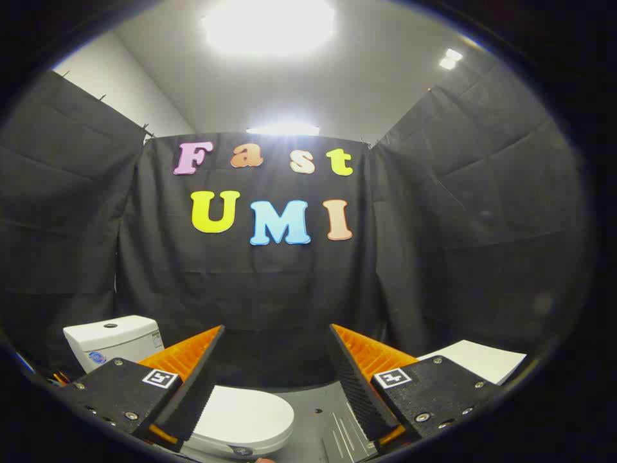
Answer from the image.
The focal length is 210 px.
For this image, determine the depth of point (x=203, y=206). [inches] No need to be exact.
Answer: 48 in.
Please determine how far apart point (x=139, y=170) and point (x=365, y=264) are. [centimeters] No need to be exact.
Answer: 179 cm.
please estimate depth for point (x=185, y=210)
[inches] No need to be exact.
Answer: 47 in.
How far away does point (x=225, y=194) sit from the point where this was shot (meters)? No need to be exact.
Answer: 1.29 m.
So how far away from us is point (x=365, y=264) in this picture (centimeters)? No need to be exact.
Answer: 121 cm.
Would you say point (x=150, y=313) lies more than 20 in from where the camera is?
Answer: Yes.
